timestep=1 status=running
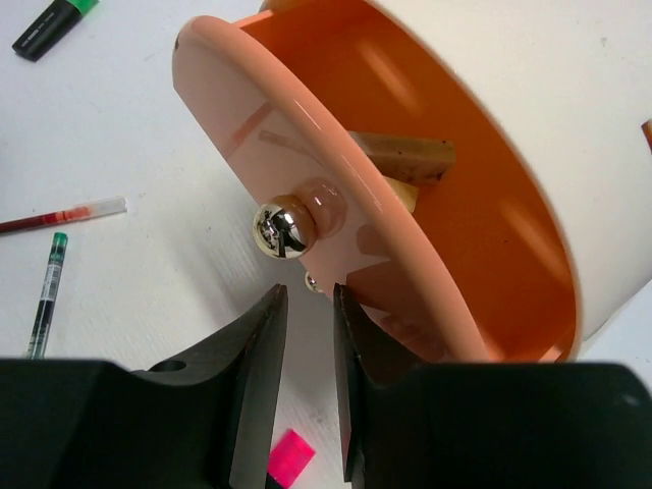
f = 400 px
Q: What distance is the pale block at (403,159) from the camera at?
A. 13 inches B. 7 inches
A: B
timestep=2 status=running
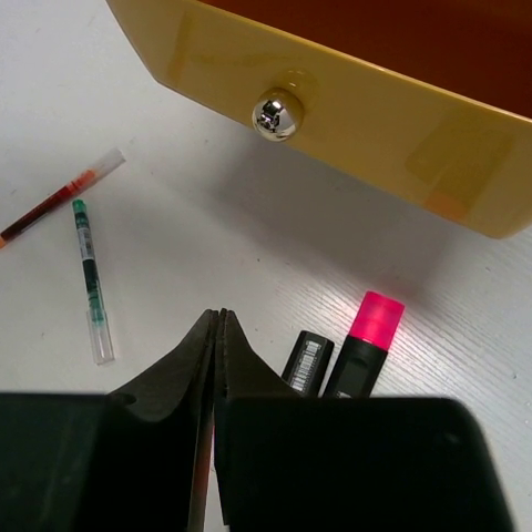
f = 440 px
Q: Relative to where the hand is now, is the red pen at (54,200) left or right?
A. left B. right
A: A
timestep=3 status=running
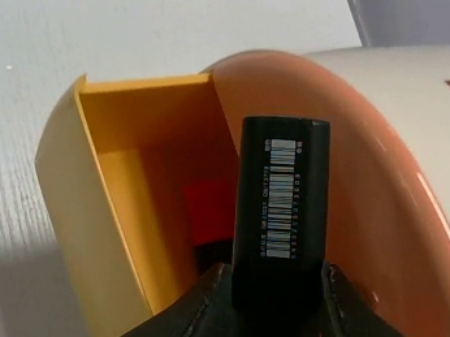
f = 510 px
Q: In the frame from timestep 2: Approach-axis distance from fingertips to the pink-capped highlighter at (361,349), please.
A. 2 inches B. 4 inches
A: A
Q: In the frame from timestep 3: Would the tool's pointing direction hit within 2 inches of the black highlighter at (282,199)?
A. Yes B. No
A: A
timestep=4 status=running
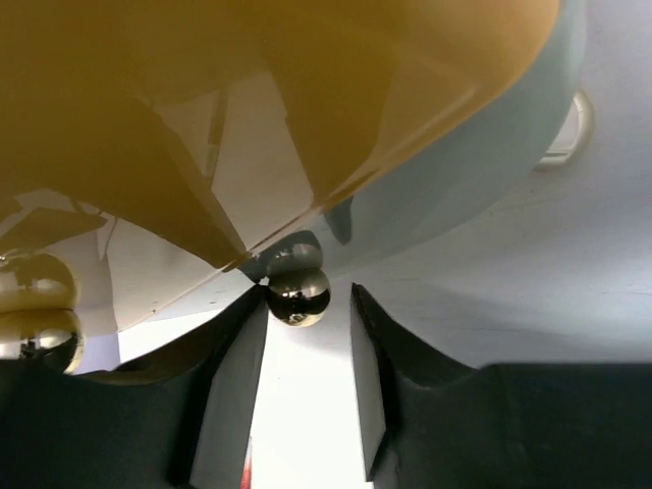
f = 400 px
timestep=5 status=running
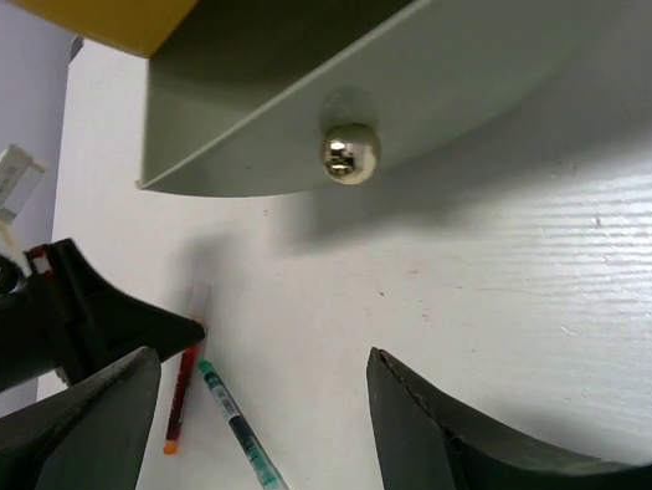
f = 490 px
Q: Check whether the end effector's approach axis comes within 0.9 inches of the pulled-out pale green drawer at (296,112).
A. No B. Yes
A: A
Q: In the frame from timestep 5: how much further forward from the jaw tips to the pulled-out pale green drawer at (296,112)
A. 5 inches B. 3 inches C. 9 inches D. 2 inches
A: B
